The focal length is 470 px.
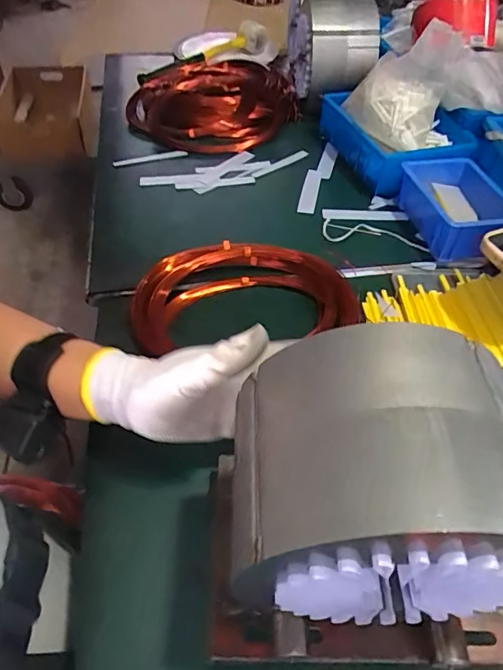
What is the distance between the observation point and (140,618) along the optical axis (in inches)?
12.93

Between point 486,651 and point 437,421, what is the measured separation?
194 millimetres

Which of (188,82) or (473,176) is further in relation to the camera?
(188,82)

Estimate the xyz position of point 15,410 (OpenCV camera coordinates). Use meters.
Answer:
(-0.182, 0.058, 0.362)

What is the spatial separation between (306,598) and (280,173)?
1.892 feet

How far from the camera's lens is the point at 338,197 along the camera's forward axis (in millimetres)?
643

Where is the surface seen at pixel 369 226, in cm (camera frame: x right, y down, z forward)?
(14.8, -13.7, 59.3)

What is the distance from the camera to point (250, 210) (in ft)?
2.083

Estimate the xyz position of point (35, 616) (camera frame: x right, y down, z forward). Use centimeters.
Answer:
(-15.8, 20.6, 34.4)

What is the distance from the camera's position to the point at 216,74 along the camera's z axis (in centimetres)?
82.5

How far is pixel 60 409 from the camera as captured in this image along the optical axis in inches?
14.33

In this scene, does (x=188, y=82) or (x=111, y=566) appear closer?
(x=111, y=566)

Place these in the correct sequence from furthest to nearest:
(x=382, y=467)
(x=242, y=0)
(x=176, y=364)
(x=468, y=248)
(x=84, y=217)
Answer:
(x=84, y=217) > (x=242, y=0) > (x=468, y=248) > (x=176, y=364) > (x=382, y=467)

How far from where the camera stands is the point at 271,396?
0.228 m

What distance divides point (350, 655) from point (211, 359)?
198 mm

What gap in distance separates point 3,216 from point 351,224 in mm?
1816

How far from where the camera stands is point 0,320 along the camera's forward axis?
0.400m

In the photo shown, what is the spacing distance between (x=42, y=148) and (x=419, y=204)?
183.6 cm

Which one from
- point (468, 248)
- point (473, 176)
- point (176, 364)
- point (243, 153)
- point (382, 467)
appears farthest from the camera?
point (243, 153)

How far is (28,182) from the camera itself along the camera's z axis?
6.456ft

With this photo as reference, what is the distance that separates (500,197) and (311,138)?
312 millimetres

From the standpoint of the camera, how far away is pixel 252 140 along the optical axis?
29.30 inches

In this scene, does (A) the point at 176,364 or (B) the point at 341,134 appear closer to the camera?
(A) the point at 176,364
